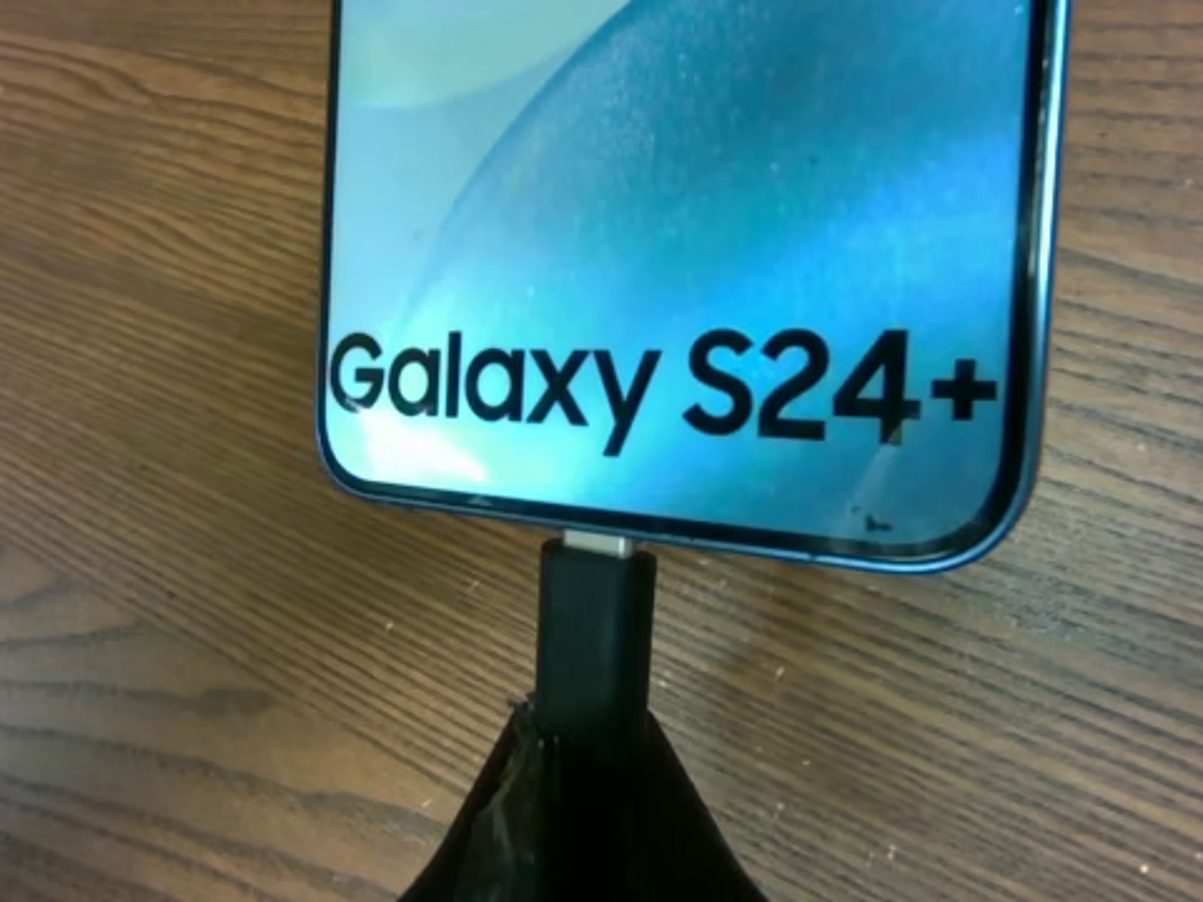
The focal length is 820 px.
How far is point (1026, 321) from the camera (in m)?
0.062
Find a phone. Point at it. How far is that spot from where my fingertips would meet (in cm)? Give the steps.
Where the fingertips would meet: pixel (605, 745), depth ≈ 9.5 cm
Phone: pixel (690, 204), depth ≈ 7.2 cm
Forward = object depth − fingertip depth = 7.2 − 9.5 = -2.3 cm
Right of the fingertips ≈ 0.8 cm
Down from the fingertips ≈ -5.6 cm
Distance = √(forward² + right² + down²) = √((-2.3)² + 0.8² + (-5.6)²) = 6.1 cm
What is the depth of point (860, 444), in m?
0.067
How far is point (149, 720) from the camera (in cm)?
21.7
